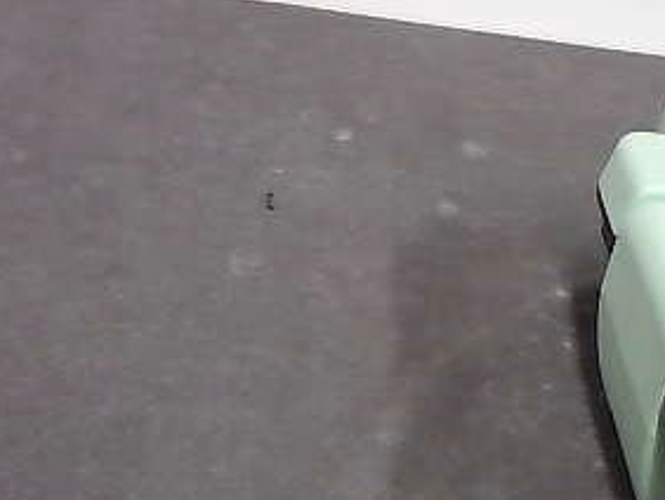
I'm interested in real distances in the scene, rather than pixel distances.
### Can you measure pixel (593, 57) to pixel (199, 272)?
The straight-line distance between pixel (593, 57) and pixel (199, 272) is 375 mm.

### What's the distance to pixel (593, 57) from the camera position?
Relative to the camera, pixel (593, 57) sits at a depth of 684 mm.

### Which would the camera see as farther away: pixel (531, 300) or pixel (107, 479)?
Measured from the camera, the farther of pixel (531, 300) and pixel (107, 479) is pixel (531, 300).

